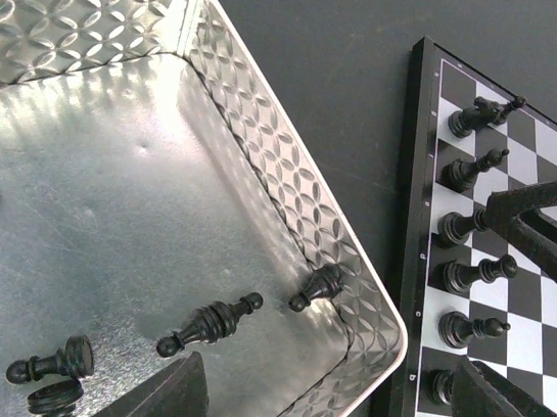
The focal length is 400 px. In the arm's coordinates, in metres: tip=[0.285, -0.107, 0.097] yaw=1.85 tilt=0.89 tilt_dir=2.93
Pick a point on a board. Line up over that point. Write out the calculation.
Board: at (555, 353)
Where the gripper would land: (229, 375)
Gap right in the picture ~ 0.202 m
Gap up in the picture ~ 0.013 m
Picture right, in the arm's axes = (cos(yaw), sin(yaw)) = (cos(1.85), sin(1.85)) = (-0.276, 0.961)
Picture up, in the arm's axes = (-sin(yaw), cos(yaw)) = (-0.961, -0.276)
Move = gap right * picture right + gap up * picture up = 0.202 * (-0.276, 0.961) + 0.013 * (-0.961, -0.276) = (-0.068, 0.191) m
Goal = tip + move = (0.285, -0.107) + (-0.068, 0.191) = (0.217, 0.084) m
Distance to move = sqrt((-0.068)**2 + 0.191**2) = 0.203 m
Lined up before moving (within 0.02 m)? 0.203 >= 0.02, so no
